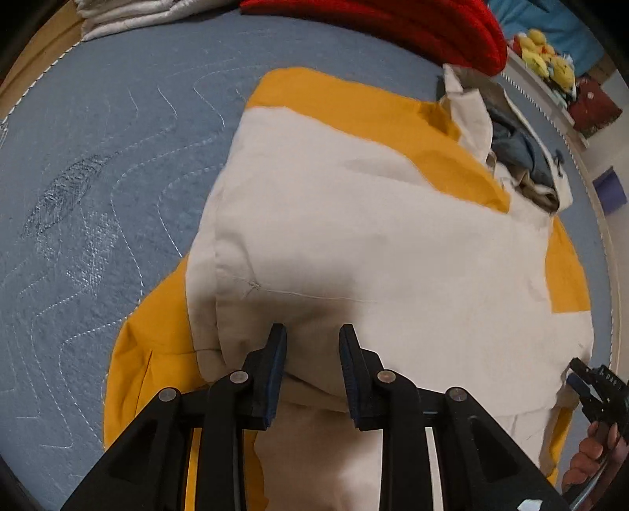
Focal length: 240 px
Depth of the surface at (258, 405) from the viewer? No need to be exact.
0.07 m

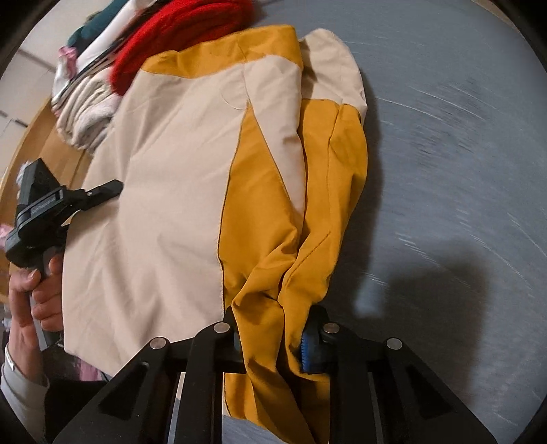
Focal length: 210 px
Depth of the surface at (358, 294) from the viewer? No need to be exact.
0.12 m

